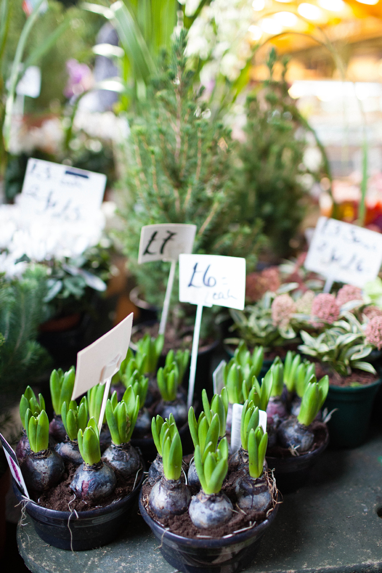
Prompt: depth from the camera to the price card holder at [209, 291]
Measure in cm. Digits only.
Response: 79.1

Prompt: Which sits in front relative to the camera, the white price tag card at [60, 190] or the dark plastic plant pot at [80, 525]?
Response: dark plastic plant pot

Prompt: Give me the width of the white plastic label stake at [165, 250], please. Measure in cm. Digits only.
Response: 8.7

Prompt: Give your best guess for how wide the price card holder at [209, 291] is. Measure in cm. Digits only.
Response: 9.8

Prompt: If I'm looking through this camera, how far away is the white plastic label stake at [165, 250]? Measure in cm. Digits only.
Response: 87.9

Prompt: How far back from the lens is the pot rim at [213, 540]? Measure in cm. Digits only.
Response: 58.3

